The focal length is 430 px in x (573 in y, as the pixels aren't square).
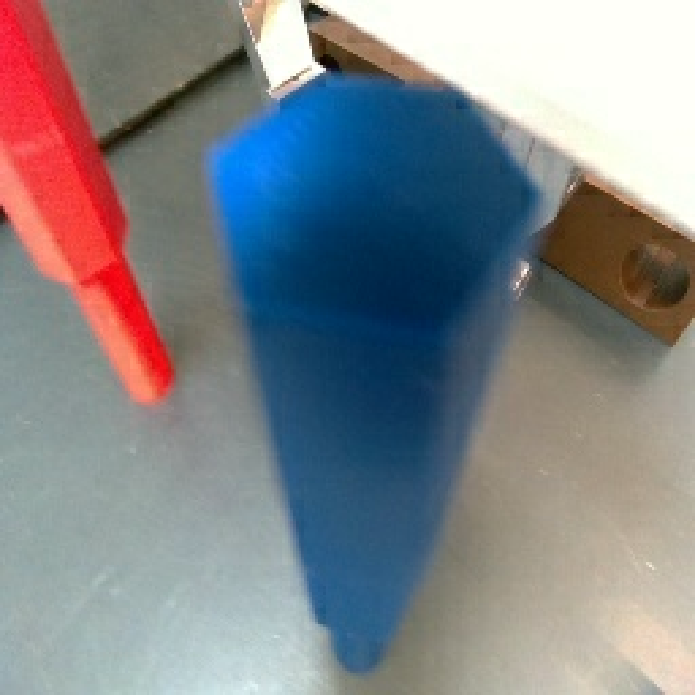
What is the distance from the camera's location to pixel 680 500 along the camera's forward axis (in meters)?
0.120

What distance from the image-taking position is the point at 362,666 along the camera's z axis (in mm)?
97

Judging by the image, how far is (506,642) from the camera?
0.104 m

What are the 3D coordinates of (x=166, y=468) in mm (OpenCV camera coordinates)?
(-53, 27, 130)

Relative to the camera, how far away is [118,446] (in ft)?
0.439

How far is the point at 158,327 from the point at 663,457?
0.170 metres

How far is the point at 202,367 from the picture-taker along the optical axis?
0.483ft

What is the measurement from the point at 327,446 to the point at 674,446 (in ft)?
0.460

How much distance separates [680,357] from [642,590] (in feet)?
0.223

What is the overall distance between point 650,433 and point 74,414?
18.4 cm

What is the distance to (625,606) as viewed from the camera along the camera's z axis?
10.7 centimetres

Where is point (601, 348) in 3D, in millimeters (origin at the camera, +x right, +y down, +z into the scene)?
(91, 0, 146)

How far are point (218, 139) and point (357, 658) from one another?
0.191m

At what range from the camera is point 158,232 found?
0.183 metres

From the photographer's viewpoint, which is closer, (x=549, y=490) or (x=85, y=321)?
(x=549, y=490)

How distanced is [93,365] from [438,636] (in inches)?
5.12

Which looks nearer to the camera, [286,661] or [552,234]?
[286,661]

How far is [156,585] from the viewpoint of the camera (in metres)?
0.114

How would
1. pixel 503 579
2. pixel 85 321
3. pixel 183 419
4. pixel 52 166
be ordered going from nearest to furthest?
pixel 52 166, pixel 503 579, pixel 183 419, pixel 85 321

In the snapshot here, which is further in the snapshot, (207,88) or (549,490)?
(207,88)

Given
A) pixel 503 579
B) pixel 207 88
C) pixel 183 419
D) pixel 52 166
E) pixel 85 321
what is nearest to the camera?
pixel 52 166

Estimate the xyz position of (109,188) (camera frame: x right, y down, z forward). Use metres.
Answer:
(-0.056, -0.030, 0.104)

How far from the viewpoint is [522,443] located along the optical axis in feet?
0.426
